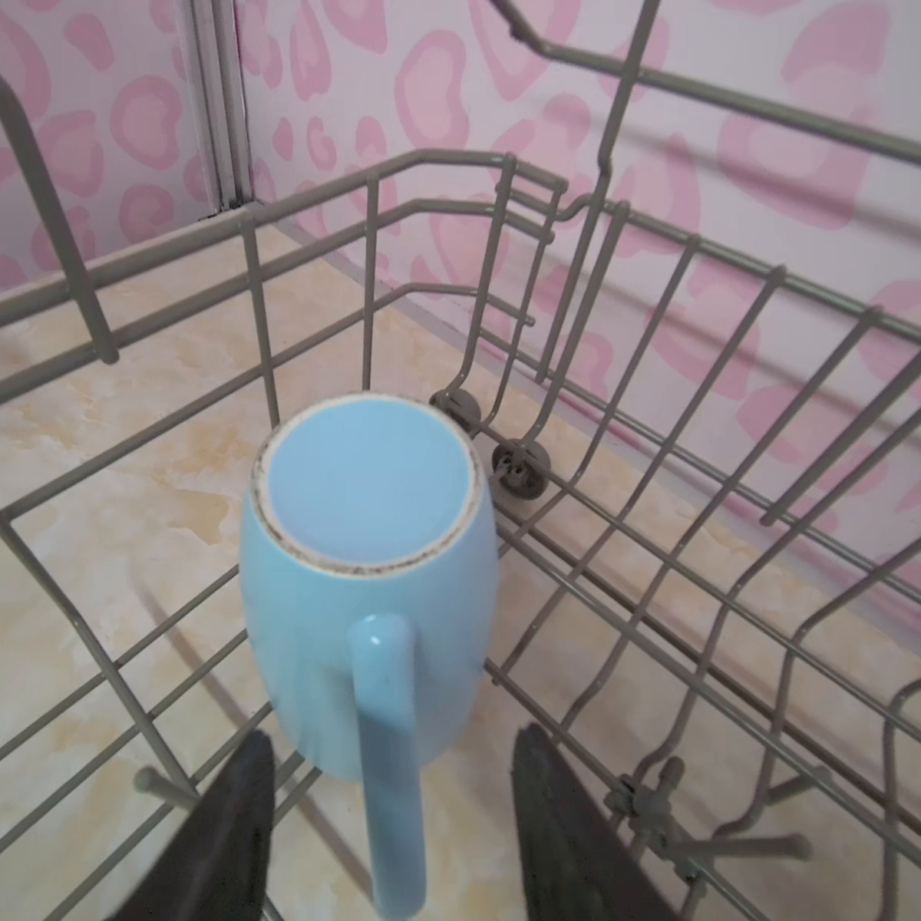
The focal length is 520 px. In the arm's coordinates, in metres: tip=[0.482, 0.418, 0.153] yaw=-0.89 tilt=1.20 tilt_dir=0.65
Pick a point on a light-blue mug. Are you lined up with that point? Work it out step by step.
Light-blue mug: pixel (366, 573)
Spot straight below the gripper: (375, 794)
Offset right in the picture ~ -0.004 m
Offset up in the picture ~ 0.032 m
Picture right, in the arm's axes = (cos(yaw), sin(yaw)) = (cos(-0.89), sin(-0.89)) = (0.629, -0.777)
Picture up, in the arm's axes = (-sin(yaw), cos(yaw)) = (0.777, 0.629)
Move = offset right * picture right + offset up * picture up = -0.004 * (0.629, -0.777) + 0.032 * (0.777, 0.629) = (0.022, 0.023) m
Target = tip + move = (0.482, 0.418) + (0.022, 0.023) = (0.504, 0.441) m
Length of the move = sqrt(0.022**2 + 0.023**2) = 0.032 m
Lined up (within 0.02 m)? 0.032 >= 0.02, so no
